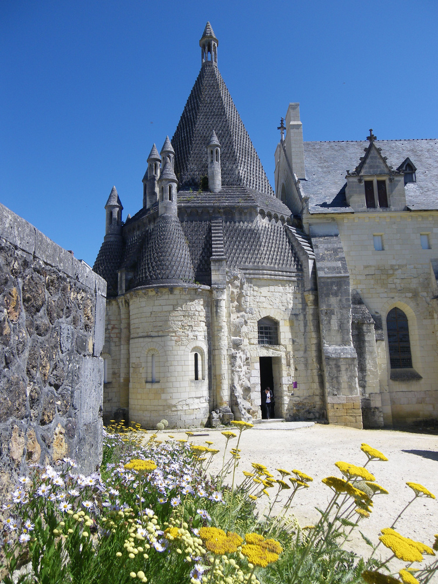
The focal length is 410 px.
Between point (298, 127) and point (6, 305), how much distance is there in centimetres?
2051

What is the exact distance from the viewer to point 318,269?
52.4 ft

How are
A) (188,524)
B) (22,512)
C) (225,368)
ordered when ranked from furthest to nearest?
(225,368) → (188,524) → (22,512)

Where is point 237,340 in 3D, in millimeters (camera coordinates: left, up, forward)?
(-669, -1755, 14555)

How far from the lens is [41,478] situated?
105 inches

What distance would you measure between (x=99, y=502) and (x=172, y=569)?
1237 mm

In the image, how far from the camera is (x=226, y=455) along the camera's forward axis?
927 centimetres

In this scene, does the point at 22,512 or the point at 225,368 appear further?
the point at 225,368

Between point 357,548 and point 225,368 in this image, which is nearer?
point 357,548

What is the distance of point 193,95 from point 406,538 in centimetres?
2107

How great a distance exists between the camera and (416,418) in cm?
1630

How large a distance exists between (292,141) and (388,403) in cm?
1302

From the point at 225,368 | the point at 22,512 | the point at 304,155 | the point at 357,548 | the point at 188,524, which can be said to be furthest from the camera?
the point at 304,155

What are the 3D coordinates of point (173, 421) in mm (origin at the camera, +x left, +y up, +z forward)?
(1475, -4180, 13102)

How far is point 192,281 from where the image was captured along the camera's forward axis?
14227 millimetres

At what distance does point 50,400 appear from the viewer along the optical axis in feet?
10.5

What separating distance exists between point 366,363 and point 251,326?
4762 mm

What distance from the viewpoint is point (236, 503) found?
15.0ft

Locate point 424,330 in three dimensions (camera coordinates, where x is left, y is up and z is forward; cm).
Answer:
(-857, -159, 1695)

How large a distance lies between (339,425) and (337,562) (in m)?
11.3

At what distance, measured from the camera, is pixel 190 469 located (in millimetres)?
4492

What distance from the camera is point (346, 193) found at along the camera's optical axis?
712 inches

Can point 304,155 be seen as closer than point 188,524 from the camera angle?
No
